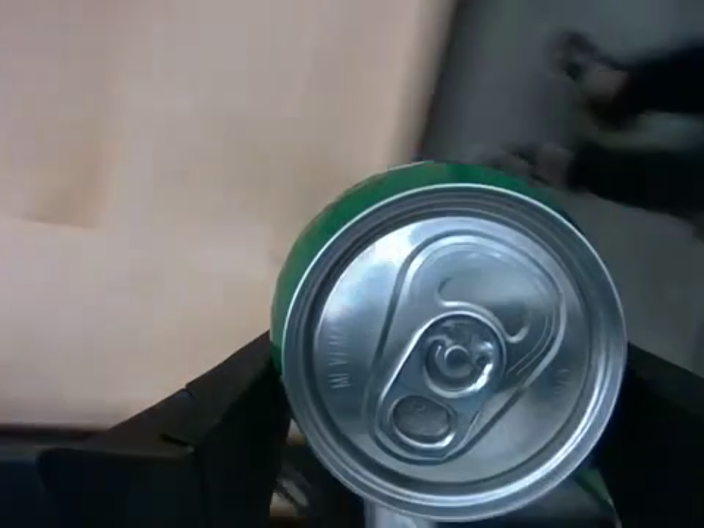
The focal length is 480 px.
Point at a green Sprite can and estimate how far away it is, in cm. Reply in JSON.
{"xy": [448, 327], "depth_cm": 7.7}
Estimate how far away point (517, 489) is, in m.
0.079
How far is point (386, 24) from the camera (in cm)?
23.0
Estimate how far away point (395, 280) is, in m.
0.076
